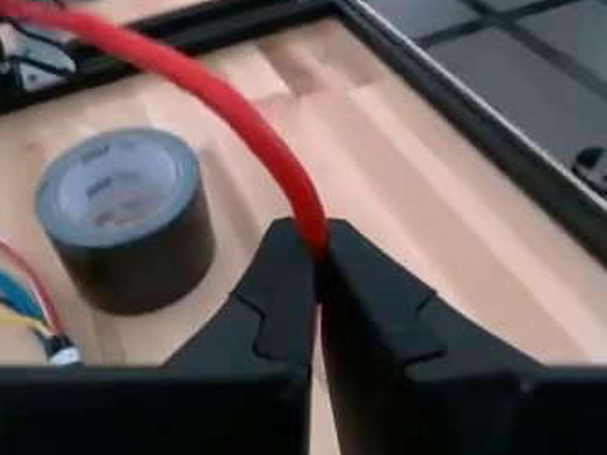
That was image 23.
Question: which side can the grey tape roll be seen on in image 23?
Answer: left

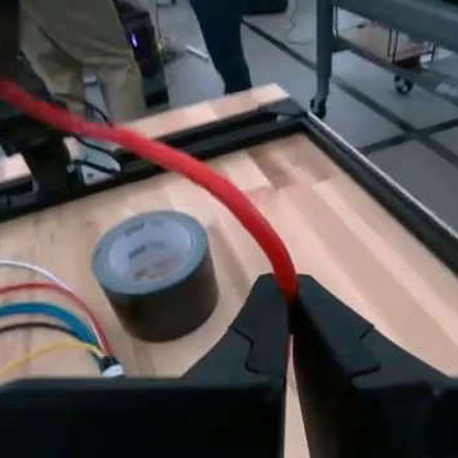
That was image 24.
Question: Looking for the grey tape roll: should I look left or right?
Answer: left

